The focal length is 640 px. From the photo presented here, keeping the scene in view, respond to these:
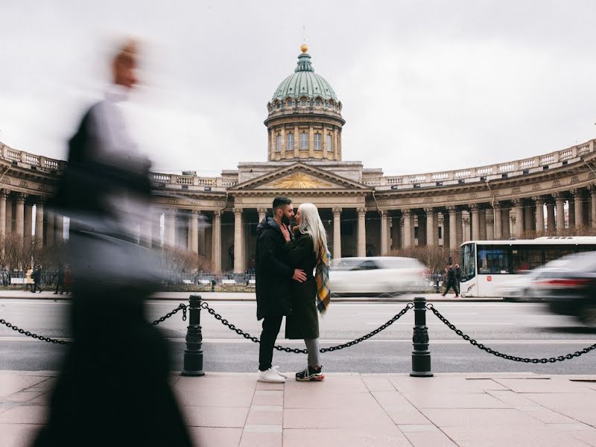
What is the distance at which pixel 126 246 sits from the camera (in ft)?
9.97

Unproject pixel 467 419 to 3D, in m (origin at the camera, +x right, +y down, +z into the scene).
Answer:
(1.66, 1.92, 6.21)

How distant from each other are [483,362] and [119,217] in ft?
29.5

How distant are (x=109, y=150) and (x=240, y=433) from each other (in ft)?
10.8

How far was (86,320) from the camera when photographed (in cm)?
310

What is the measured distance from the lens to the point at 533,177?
199 ft

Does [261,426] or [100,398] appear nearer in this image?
[100,398]

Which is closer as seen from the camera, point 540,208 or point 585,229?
point 585,229

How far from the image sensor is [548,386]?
7.95 metres

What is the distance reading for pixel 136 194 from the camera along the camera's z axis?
123 inches

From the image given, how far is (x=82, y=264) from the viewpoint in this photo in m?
3.11

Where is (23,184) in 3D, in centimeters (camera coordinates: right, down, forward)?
(-2343, -334, 5469)

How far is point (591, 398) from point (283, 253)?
3973mm

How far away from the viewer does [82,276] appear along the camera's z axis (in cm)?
309

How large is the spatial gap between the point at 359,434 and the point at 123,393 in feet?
10.1

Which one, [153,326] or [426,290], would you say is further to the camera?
[426,290]

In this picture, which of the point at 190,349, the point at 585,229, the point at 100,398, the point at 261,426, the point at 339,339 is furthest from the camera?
the point at 585,229

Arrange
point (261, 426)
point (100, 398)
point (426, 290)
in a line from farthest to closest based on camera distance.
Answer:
point (426, 290)
point (261, 426)
point (100, 398)

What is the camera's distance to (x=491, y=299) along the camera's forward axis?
3397 centimetres

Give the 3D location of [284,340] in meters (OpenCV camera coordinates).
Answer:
(-0.28, 2.49, 13.55)

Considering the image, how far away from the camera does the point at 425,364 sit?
28.3 feet

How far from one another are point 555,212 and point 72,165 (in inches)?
2888

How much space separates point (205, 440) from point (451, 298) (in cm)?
2921
